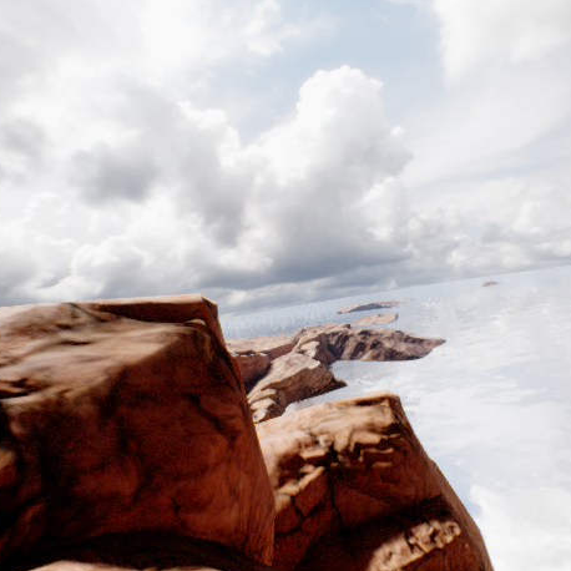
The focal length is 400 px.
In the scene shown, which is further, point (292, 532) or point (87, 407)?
point (292, 532)

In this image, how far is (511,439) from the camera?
57283 mm

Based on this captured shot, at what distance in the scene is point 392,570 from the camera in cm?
1721

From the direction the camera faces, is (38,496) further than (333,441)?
No

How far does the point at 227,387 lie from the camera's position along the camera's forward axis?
29.9 ft

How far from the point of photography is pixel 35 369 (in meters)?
7.40

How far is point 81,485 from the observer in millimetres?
5948

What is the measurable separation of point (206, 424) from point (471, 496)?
49.7 meters

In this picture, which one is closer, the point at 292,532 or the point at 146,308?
the point at 146,308

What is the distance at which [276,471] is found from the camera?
19705 millimetres

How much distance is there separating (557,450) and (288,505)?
51618mm

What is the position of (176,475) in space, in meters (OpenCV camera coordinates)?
(-1.80, 3.23, 7.02)

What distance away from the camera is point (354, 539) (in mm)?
19009

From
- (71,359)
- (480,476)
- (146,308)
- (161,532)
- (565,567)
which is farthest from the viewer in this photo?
(480,476)

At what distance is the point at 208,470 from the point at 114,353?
9.81 ft

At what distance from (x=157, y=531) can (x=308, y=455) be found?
50.9ft

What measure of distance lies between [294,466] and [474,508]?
35.4 m

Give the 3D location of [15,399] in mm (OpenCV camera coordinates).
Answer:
(-3993, 1718, 6408)

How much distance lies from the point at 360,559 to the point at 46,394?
1677 centimetres

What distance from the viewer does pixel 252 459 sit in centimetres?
884

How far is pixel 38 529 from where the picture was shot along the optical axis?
18.0 ft

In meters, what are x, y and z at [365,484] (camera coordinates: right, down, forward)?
(4.32, 10.48, 20.82)

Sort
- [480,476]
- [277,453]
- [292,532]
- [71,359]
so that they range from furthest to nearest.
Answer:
[480,476], [277,453], [292,532], [71,359]
